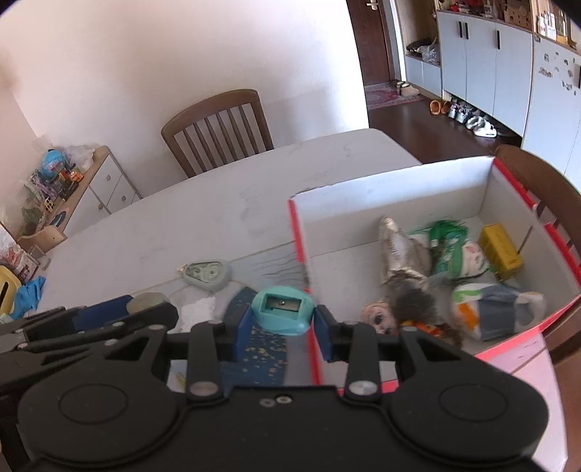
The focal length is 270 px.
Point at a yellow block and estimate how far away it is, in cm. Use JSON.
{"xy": [500, 251], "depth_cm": 25.5}
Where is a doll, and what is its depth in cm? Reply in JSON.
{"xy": [377, 316], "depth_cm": 25.5}
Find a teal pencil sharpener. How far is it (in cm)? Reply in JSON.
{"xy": [281, 312], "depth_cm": 13.9}
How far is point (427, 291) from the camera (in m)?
0.25
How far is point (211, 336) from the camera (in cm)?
8.5
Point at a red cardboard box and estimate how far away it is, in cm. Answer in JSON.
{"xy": [297, 232], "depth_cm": 26.5}
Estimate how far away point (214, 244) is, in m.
0.44
